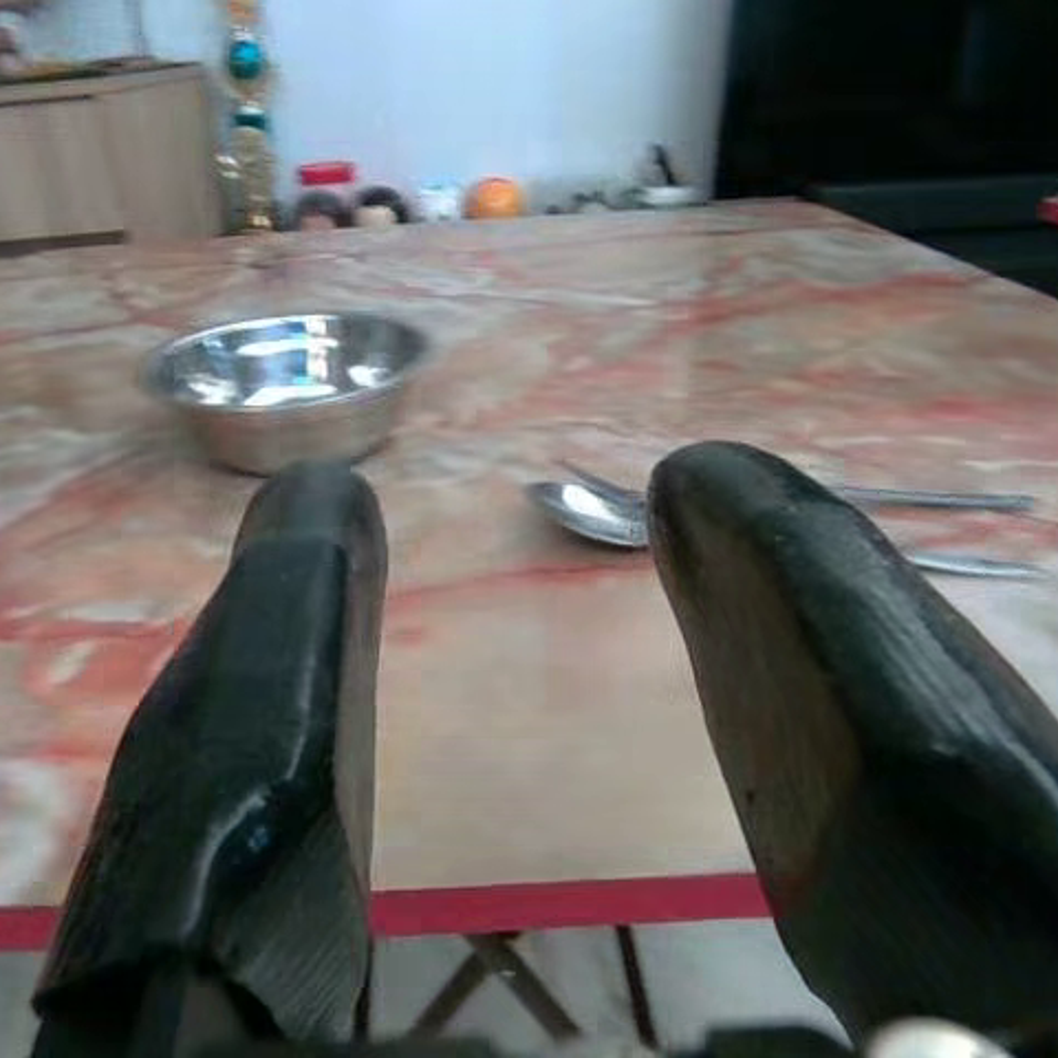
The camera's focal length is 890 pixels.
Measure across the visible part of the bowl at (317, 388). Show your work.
True size ≈ 11.3 cm
Edges: (172, 409), (412, 375)
Apparent size = √((412 - 172)² + (409 - 375)²) = 242 px
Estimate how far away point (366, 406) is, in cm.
40.8
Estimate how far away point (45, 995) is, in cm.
7.1
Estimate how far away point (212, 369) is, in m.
0.473
